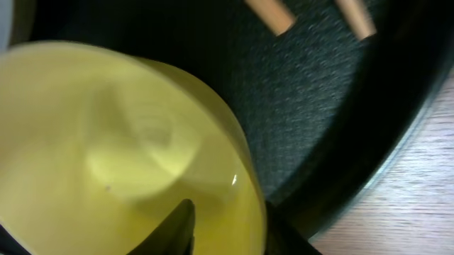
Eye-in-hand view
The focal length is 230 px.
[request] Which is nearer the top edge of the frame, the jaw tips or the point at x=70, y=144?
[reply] the point at x=70, y=144
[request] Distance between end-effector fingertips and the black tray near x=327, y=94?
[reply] ~66mm
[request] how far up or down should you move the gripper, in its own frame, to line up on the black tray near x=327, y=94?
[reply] up: 43mm
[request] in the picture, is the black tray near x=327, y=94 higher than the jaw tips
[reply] yes
